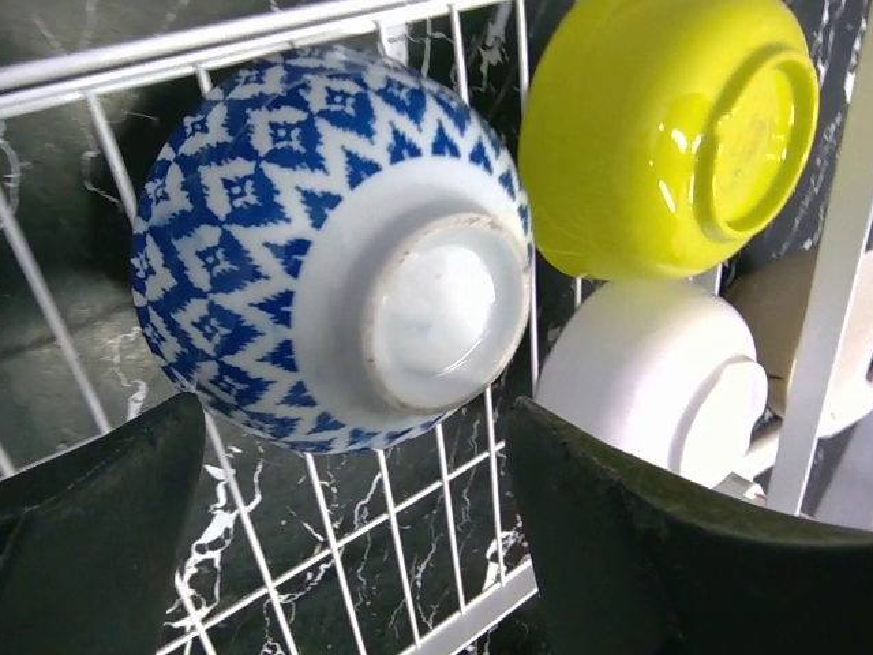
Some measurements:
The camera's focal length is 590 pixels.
Prompt: Which way must the white bowl at (651,381) move to reach the blue-white patterned bowl at (334,244), left or right?
Response: left

Prompt: relative to the white bowl at (651,381), is the blue-white patterned bowl at (334,244) down or up in the photo
Response: up

Prompt: The blue-white patterned bowl at (334,244) stays put while the white bowl at (651,381) is moved to it. Is that move closer to the camera or farther from the camera?
Response: closer

